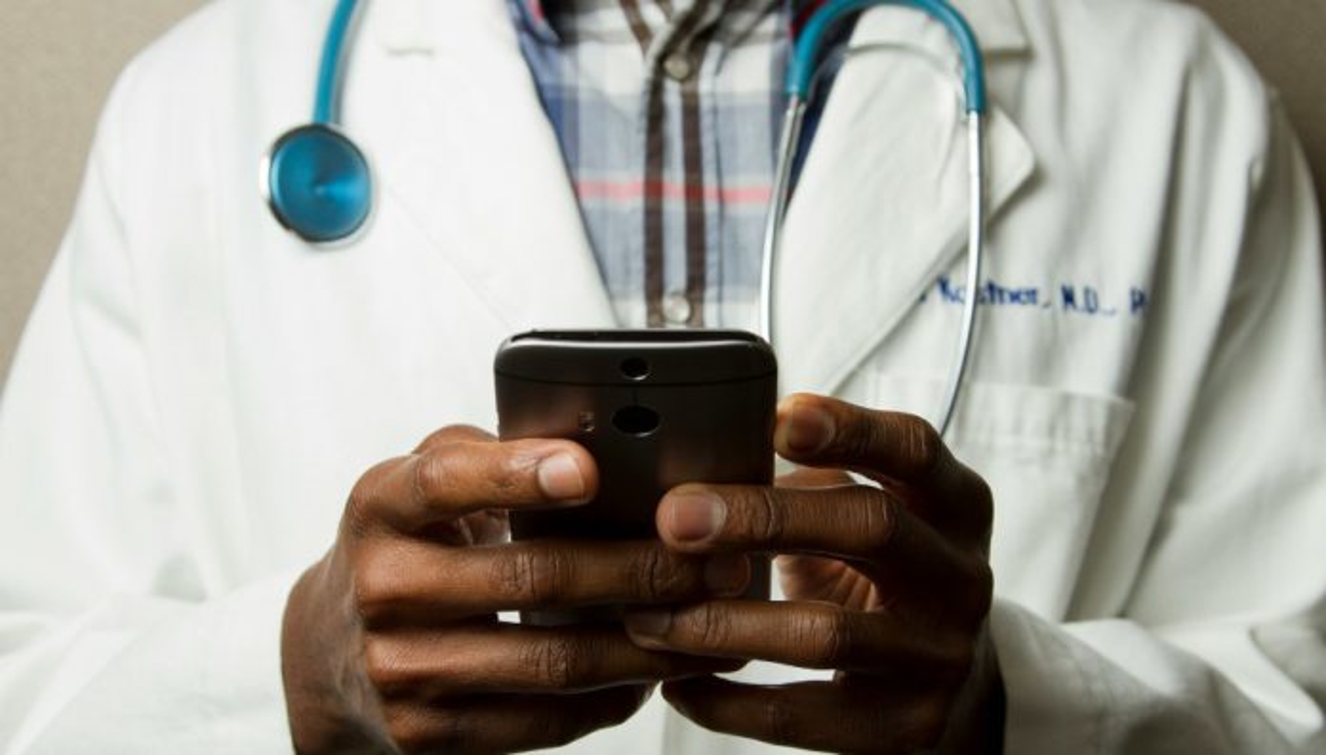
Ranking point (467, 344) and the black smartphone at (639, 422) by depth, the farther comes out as point (467, 344).
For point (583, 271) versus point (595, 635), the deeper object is point (583, 271).
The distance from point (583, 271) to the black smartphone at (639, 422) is 8 inches.
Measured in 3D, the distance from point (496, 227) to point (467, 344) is 2 inches.
